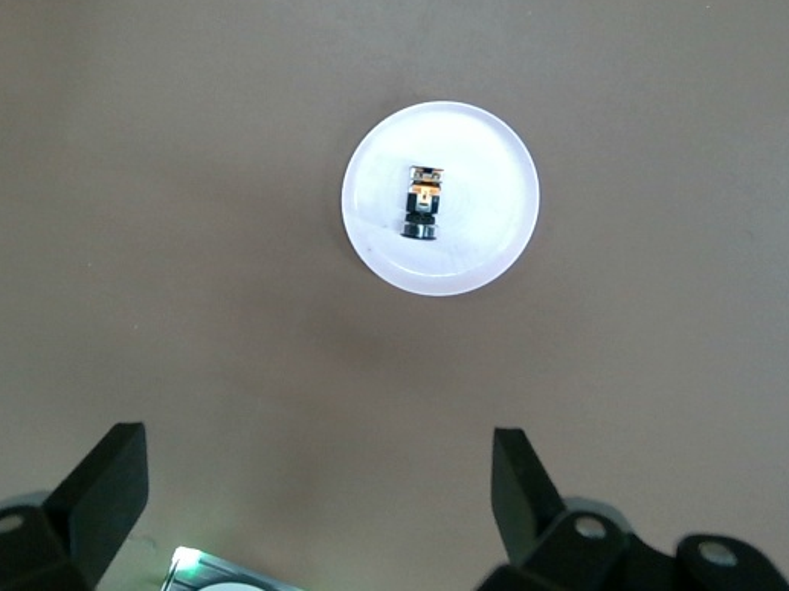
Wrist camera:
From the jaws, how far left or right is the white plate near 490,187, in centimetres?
right by 13.6 centimetres

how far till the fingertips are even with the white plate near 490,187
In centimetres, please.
41.2 centimetres

